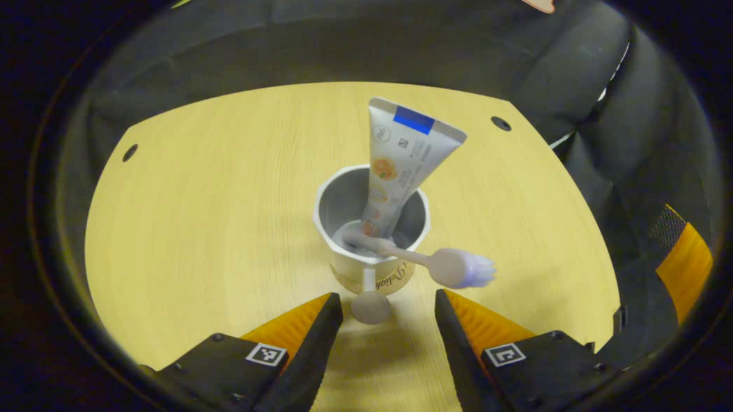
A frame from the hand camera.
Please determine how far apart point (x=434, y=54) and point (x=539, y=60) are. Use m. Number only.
0.203
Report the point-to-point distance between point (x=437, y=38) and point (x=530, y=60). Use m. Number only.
0.176
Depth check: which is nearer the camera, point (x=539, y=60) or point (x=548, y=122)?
point (x=539, y=60)
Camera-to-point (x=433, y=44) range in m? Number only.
0.292
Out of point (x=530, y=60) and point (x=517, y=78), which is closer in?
point (x=530, y=60)
